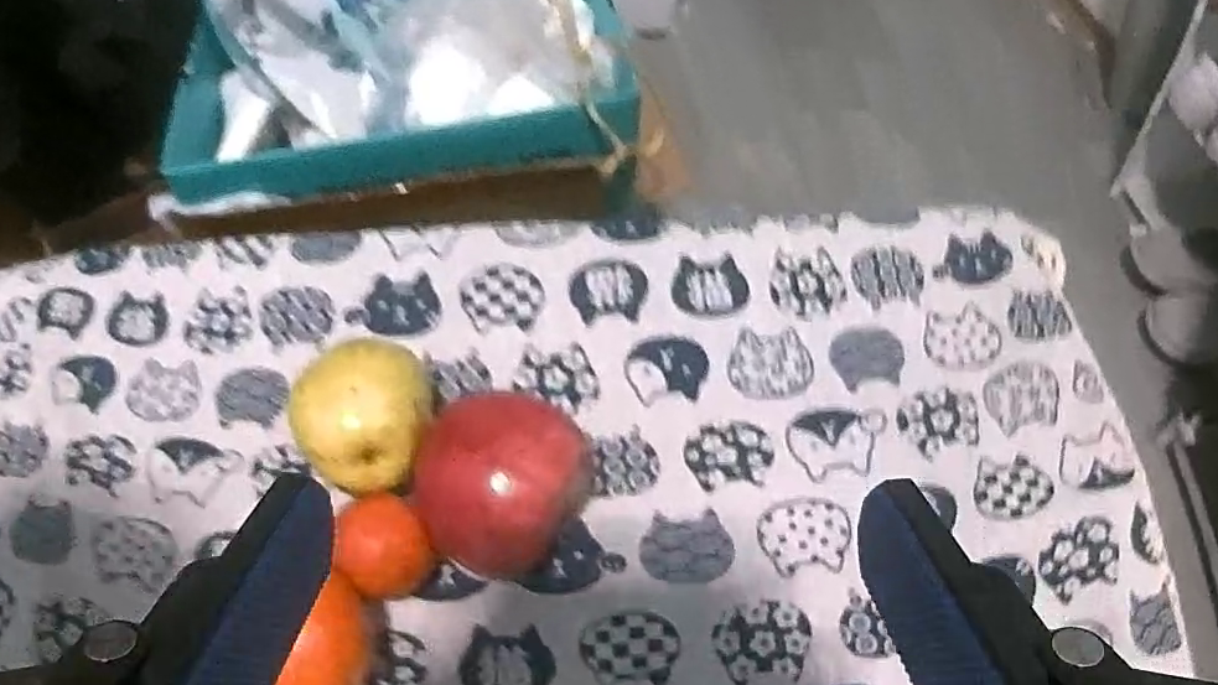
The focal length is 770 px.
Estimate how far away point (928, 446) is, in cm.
33.1
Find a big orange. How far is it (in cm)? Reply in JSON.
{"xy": [328, 663], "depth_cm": 24.0}
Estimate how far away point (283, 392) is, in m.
0.355
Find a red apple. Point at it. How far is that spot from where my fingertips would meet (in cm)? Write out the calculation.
Where the fingertips would meet: pixel (601, 498), depth ≈ 12.9 cm
Red apple: pixel (501, 467), depth ≈ 26.9 cm
Forward = object depth - fingertip depth = 26.9 - 12.9 = 14.0 cm
Right of the fingertips ≈ -3.5 cm
Down from the fingertips ≈ 2.8 cm
Total distance = √(forward² + right² + down²) = √(14.0² + (-3.5)² + 2.8²) = 14.7 cm
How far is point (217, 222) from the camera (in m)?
0.516
